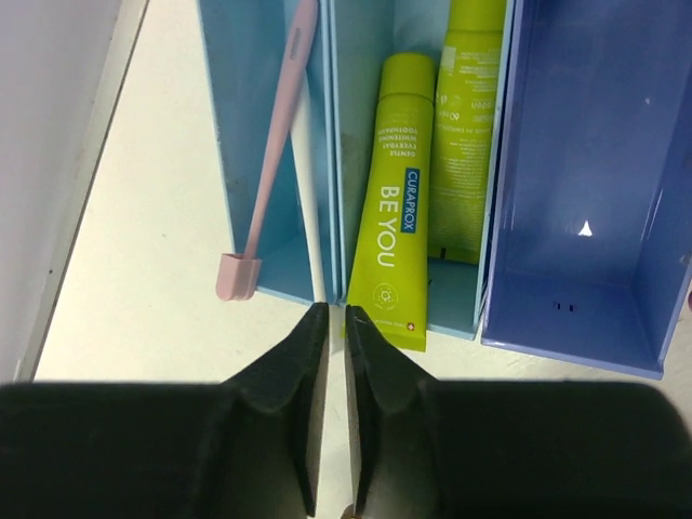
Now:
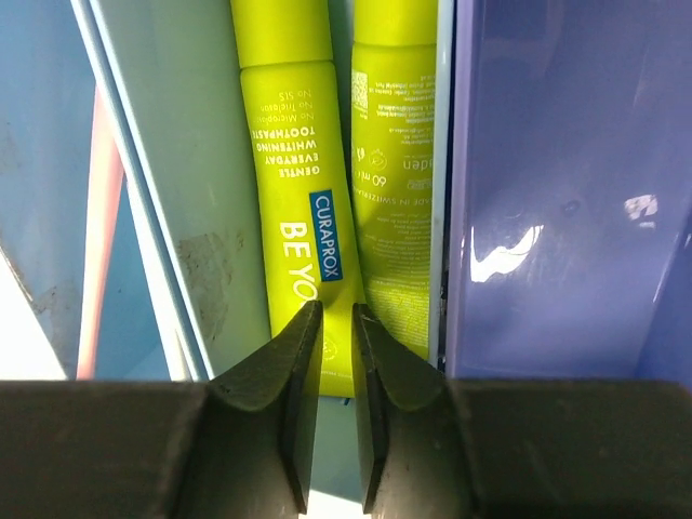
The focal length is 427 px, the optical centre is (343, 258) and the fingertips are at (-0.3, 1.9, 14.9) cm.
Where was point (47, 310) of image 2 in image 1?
[232, 193]
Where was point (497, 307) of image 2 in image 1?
[531, 223]
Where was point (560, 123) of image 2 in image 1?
[583, 83]
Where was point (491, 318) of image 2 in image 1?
[526, 230]
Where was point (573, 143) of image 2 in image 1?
[591, 97]
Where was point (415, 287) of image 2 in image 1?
[469, 196]
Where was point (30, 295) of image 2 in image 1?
[227, 178]
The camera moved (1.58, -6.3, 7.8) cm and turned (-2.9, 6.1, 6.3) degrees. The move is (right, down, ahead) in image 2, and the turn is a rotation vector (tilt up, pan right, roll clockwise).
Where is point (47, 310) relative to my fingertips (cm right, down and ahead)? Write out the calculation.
Same point in image 1: (232, 193)
Lens distortion: small
With the camera's turn undone = (232, 193) rotated by (2.9, -6.1, -6.3) degrees = (173, 184)
Disparity in x = 173 − 47 = 126 px
Pixels from centre = 173 − 343 = -170 px
Depth = (focal length × move right − pixels from centre × move ahead) ÷ disparity = (427 × 1.58 − (-170) × 7.8) ÷ 126 = (674.66 − (-1326)) ÷ 126 = 2000.66 ÷ 126 = 15.9 cm
Right of the camera ≈ -11.2 cm
Down from the camera ≈ 2.0 cm
From the fingertips = (right, down, depth) − fingertips = (-11.2, 2.0, 15.9) − (-0.3, 1.9, 14.9) = (-10.9, 0.1, 1.0) cm
Between the fingers? no
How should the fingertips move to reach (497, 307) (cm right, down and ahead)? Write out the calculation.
Same point in image 1: (531, 223)
Lens distortion: small
With the camera's turn undone = (531, 223) rotated by (2.9, -6.1, -6.3) degrees = (474, 186)
Disparity in y = 186 − 307 = -121 px
Pixels from centre = 186 − 258 = -72 px
Depth = (focal length × move down − pixels from centre × move ahead) ÷ disparity = (427 × (-6.3) − (-72) × 7.8) ÷ (-121) = (-2690.1 − (-561.6)) ÷ (-121) = -2128.5 ÷ (-121) = 17.6 cm
Right of the camera = (x − centre x) × depth ÷ focal length = (497 − 343) × 17.6 ÷ 427 = 6.3 cm
Down from the camera = (y − centre y) × depth ÷ focal length = (307 − 258) × 17.6 ÷ 427 = 2.0 cm
From the fingertips = (right, down, depth) − fingertips = (6.3, 2.0, 17.6) − (-0.3, 1.9, 14.9) = (6.6, 0.1, 2.7) cm
Between the fingers? no
